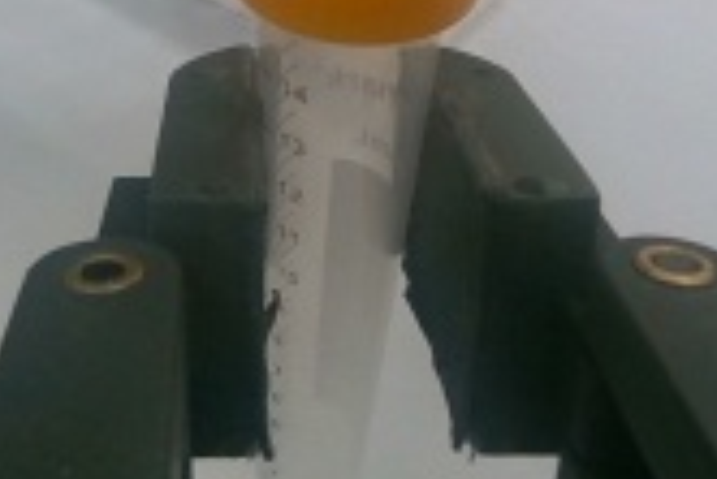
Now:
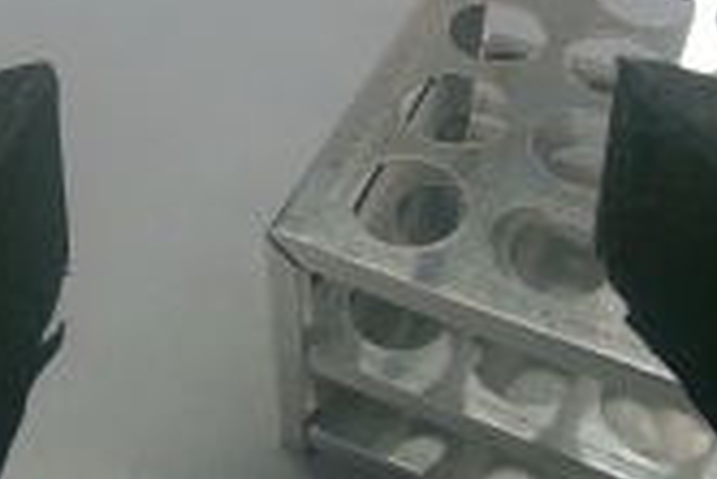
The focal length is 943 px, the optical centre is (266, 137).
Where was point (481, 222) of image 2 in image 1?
out of view
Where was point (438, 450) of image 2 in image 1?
out of view
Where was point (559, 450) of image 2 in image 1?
out of view
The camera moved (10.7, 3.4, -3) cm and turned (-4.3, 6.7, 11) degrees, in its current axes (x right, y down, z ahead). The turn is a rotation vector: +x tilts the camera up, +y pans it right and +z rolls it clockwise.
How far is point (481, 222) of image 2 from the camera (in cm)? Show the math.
In image 1: out of view, so can't triangulate
Depth ≈ 14.9 cm
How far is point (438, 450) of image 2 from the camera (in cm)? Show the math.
In image 1: out of view, so can't triangulate
Depth ≈ 18.3 cm
